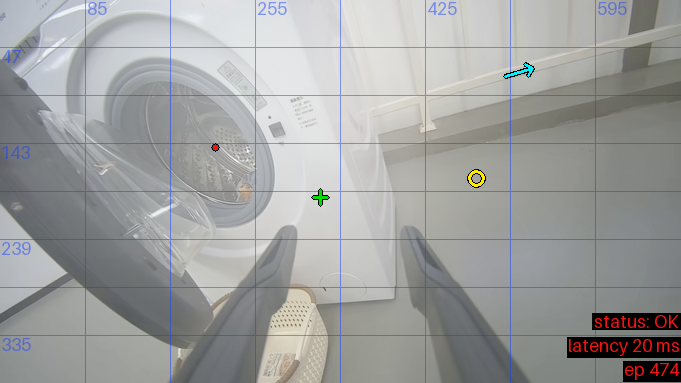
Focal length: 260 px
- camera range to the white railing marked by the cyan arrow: 96 cm
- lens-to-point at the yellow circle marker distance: 85 cm
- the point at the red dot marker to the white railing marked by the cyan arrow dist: 115 cm
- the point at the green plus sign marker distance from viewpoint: 44 cm
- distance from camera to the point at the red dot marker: 77 cm
